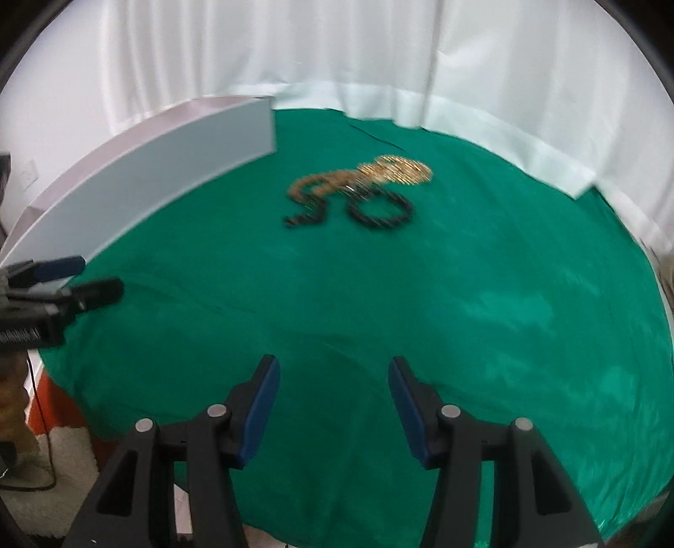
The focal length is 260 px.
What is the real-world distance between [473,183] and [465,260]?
0.629 ft

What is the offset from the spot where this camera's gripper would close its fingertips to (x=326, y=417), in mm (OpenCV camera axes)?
(-5, 36, 7)

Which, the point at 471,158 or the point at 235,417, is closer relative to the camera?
the point at 235,417

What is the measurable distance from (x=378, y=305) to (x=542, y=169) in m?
0.534

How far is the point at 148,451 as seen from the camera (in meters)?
0.049

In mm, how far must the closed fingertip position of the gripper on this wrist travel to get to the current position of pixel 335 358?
31

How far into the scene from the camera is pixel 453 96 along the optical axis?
0.404m

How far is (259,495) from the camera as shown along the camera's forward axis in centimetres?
10.5

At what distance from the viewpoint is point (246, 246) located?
0.226 meters

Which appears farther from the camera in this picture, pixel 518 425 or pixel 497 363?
pixel 497 363

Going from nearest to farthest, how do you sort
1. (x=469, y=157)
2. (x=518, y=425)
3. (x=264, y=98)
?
1. (x=518, y=425)
2. (x=264, y=98)
3. (x=469, y=157)

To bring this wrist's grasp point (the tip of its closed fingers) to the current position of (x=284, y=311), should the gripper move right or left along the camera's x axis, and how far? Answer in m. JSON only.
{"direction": "left", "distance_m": 0.036}

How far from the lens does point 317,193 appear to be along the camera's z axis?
27.4 centimetres

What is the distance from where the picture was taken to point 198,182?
309 mm

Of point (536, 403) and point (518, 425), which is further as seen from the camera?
point (536, 403)

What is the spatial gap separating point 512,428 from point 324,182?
0.305 m

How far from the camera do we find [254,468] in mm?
115

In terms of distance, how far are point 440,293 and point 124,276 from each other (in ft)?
0.975

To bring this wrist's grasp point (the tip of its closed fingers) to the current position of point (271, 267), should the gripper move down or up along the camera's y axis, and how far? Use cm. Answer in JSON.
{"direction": "up", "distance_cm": 5.5}

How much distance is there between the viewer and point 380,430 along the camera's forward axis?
13.1 centimetres

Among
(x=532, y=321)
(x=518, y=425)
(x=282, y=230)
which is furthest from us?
(x=282, y=230)

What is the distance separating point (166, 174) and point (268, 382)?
31.7cm

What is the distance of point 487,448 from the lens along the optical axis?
0.061 metres

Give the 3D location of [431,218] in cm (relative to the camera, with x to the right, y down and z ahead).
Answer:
(10.6, -7.8, 26.0)

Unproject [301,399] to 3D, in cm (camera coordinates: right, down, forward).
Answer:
(-1.9, 6.4, 14.2)

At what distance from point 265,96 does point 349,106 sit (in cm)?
27.0

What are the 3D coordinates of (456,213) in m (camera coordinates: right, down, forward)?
(0.142, -0.089, 0.269)
